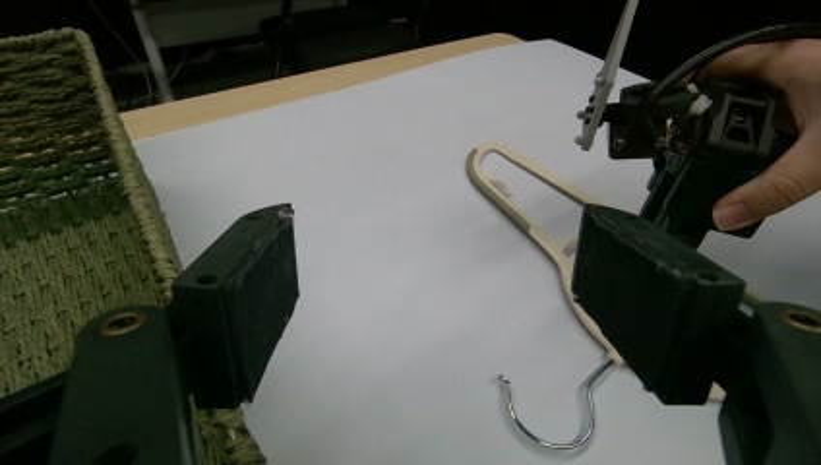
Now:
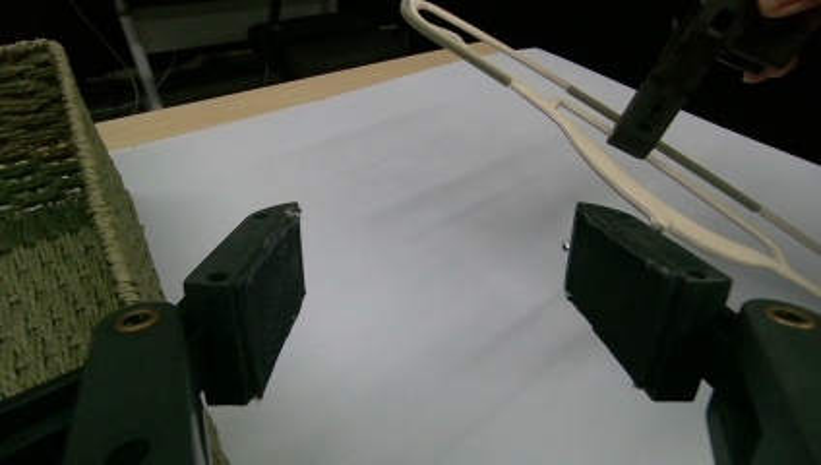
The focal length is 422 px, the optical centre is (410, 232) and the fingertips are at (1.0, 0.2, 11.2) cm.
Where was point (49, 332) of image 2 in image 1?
[78, 315]
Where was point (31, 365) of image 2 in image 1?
[62, 346]
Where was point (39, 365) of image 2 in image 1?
[69, 346]
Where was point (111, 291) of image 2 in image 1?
[140, 274]
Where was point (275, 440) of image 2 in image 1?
[300, 421]
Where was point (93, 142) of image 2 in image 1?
[122, 128]
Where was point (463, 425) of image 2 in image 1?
[478, 415]
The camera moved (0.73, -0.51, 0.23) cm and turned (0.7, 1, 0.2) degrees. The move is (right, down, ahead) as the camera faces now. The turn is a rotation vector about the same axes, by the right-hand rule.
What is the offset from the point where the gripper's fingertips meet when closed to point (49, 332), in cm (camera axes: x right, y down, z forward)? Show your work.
Match in image 1: (78, 315)
Lens distortion: small
With the camera's turn undone = (78, 315) rotated by (-0.7, -1, -0.2) degrees = (65, 323)
Parallax in x = 65 - 49 = 16 px
Pixels from centre = 65 - 410 = -345 px
Depth = (focal length * move right - pixels from centre * move ahead) / parallax = (422 * 0.73 - (-345) * 0.23) / 16 = (308.06 - (-79.35)) / 16 = 387.41 / 16 = 24.2 cm
Right of the camera: about -21.0 cm
Down from the camera: about 5.8 cm
From the fingertips = (right, down, depth) - fingertips = (-21.0, 5.8, 24.2) - (1.0, 0.2, 11.2) = (-22.0, 5.6, 13.0) cm
If I closed now, would that point be between the fingertips? no
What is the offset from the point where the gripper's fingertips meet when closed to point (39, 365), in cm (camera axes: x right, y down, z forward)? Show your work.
Match in image 1: (69, 346)
Lens distortion: small
With the camera's turn undone = (69, 346) rotated by (-0.7, -1, -0.2) degrees = (56, 354)
Parallax in x = 56 - 39 = 17 px
Pixels from centre = 56 - 410 = -354 px
Depth = (focal length * move right - pixels from centre * move ahead) / parallax = (422 * 0.73 - (-354) * 0.23) / 17 = (308.06 - (-81.42)) / 17 = 389.48 / 17 = 22.9 cm
Right of the camera: about -20.4 cm
Down from the camera: about 7.3 cm
From the fingertips = (right, down, depth) - fingertips = (-20.4, 7.3, 22.9) - (1.0, 0.2, 11.2) = (-21.4, 7.1, 11.7) cm
If I closed now, would that point be between the fingertips? no
